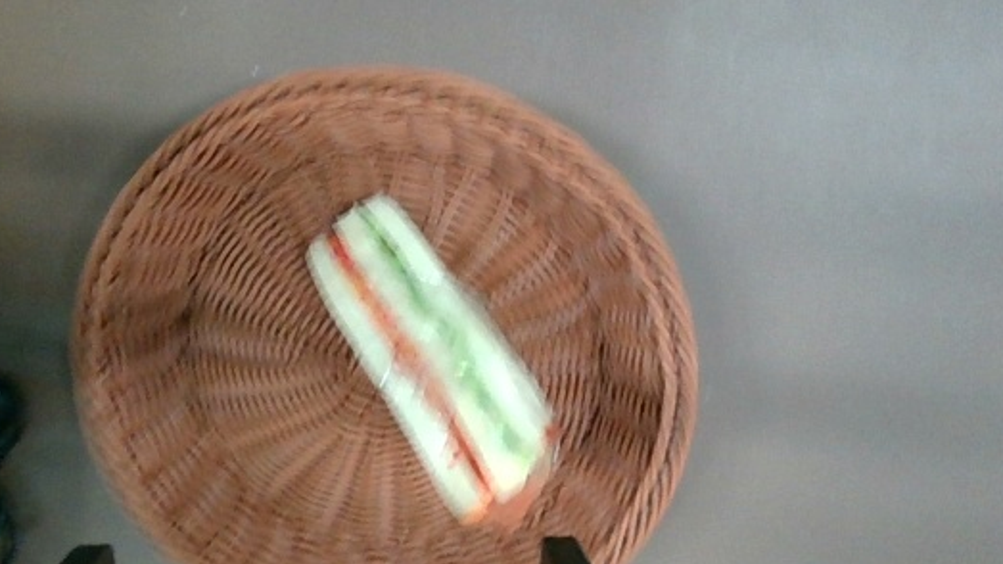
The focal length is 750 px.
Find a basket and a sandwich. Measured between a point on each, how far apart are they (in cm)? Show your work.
Basket: at (202, 409), depth ≈ 40.1 cm
Sandwich: at (430, 359), depth ≈ 29.4 cm
Offset across the image ≈ 12.9 cm
Depth offset = 40.1 − 29.4 = 10.7 cm
Straight-line distance = √(offset across the image² + depth offset²) = √(12.9² + 10.7²) = 16.8 cm
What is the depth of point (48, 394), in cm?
42.6
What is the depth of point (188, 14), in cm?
36.3
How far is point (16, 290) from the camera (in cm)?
41.1
